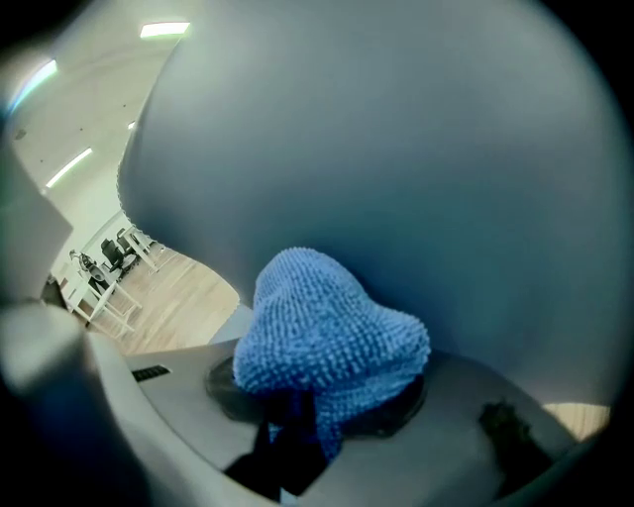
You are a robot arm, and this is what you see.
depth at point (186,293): 101.4 cm
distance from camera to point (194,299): 93.7 cm
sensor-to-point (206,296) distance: 92.3 cm
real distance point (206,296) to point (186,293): 32.7 cm
